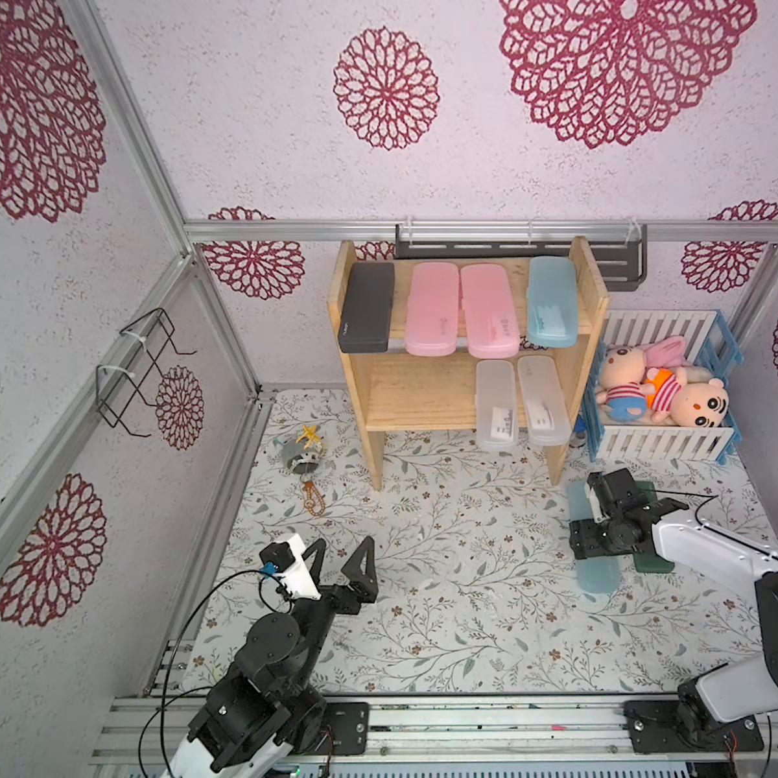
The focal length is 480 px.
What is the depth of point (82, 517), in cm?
72.5
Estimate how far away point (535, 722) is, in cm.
77.2
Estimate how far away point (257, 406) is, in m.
1.239
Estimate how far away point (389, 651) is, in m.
0.835
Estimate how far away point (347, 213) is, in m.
0.944
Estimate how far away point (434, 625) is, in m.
0.862
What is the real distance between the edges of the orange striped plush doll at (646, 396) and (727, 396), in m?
0.160
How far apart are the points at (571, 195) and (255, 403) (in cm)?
89.3
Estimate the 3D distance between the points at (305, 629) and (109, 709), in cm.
45.1
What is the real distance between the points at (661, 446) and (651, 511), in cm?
42.0
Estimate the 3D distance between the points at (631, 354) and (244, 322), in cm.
89.6
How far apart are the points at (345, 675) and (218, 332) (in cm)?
79.2
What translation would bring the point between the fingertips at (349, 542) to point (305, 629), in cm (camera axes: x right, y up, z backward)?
-2.9, -8.5, 11.4
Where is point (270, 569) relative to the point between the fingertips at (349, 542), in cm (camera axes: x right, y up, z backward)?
-6.9, -0.4, 12.9
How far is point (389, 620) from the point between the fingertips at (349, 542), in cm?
22.4
